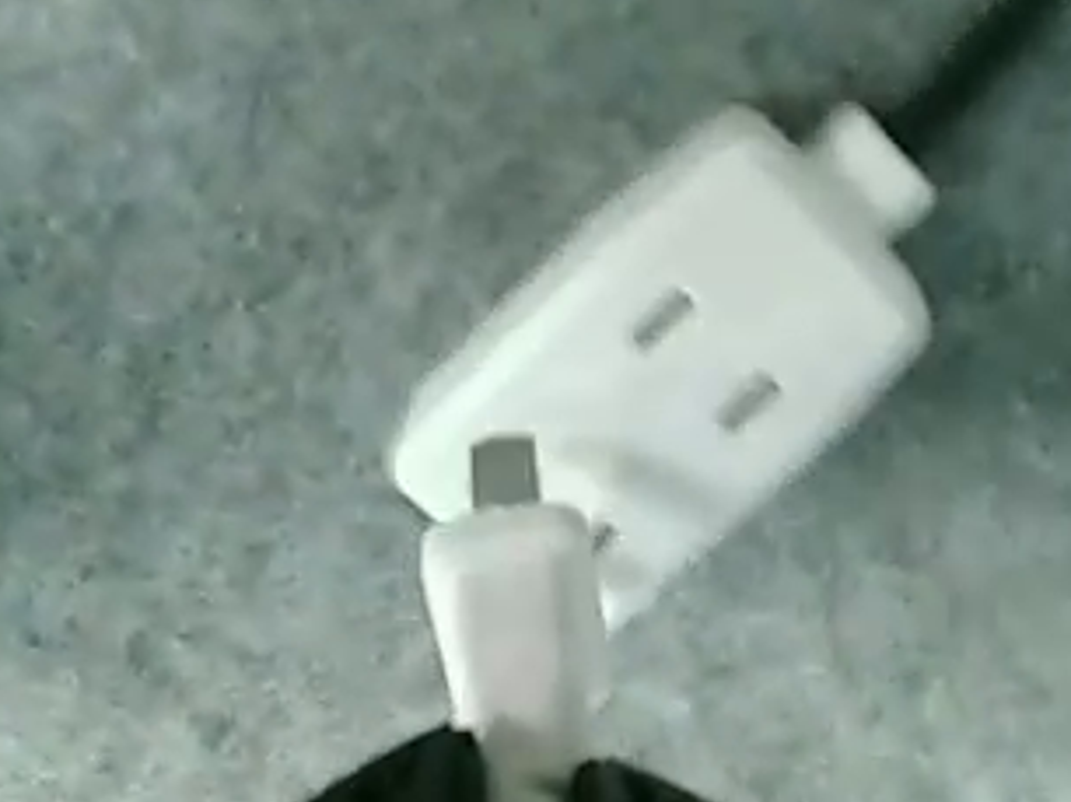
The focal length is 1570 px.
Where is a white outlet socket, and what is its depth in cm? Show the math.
Position in the image: (684, 355)
Edges: (572, 235), (792, 475)
Size in pixels = sqrt((792 - 572)^2 + (475 - 235)^2) = 326 px
Real size ≈ 3.3 cm
Depth = focal length * real size / size in pixels = 1570 * 3.3 / 326 = 15.9 cm
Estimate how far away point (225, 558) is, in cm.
18.3
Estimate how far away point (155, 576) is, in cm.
18.3
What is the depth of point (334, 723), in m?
0.193
